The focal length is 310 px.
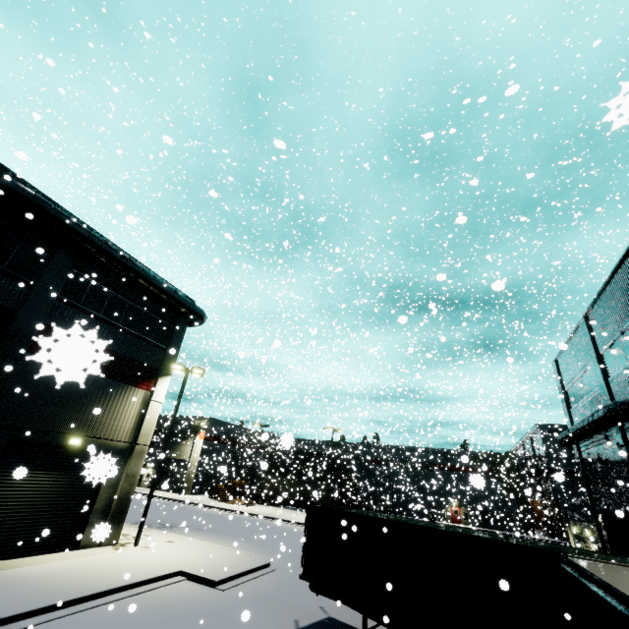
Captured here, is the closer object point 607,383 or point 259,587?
point 259,587

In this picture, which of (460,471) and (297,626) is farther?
(460,471)

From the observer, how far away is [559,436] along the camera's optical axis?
2334 centimetres

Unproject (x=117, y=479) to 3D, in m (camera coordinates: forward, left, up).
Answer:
(17.27, 10.82, -9.04)

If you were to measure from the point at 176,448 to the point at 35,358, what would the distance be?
5783 cm

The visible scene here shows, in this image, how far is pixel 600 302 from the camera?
17734 millimetres

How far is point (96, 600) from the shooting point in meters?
10.7

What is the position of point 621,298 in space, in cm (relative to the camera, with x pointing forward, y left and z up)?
(1551, -1514, 80)

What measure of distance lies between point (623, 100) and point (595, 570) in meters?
4.81

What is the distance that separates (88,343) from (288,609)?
16000 millimetres

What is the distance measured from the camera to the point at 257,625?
10.5 m

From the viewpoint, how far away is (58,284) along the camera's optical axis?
50.2 ft

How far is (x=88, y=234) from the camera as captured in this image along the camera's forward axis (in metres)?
15.7

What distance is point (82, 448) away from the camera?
16.2 metres

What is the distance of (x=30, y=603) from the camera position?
954 cm

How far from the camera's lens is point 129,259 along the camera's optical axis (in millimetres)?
17672

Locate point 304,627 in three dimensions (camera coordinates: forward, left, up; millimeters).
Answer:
(10742, 352, -10692)

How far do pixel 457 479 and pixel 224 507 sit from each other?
37.8 m

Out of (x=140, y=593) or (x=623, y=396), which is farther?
(x=623, y=396)

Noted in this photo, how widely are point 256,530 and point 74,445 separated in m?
17.8

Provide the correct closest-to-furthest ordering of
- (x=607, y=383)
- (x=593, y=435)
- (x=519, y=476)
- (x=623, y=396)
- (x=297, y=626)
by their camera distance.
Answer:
1. (x=297, y=626)
2. (x=623, y=396)
3. (x=607, y=383)
4. (x=593, y=435)
5. (x=519, y=476)

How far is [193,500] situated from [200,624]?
34128 millimetres

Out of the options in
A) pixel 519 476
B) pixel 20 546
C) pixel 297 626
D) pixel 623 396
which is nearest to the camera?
pixel 297 626
